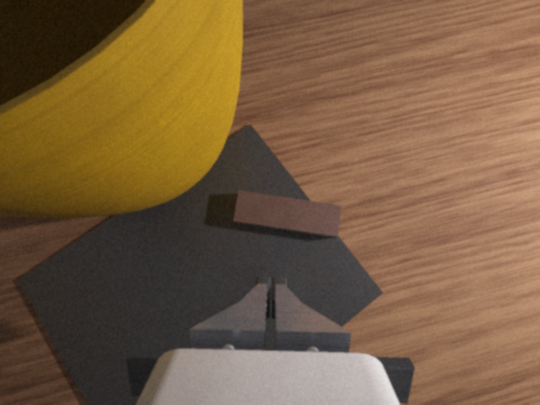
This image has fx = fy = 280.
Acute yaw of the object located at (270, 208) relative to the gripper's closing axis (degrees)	7
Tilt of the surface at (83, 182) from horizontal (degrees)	88
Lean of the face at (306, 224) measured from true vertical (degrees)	90
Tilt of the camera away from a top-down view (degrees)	12
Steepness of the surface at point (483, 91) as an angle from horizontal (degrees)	0
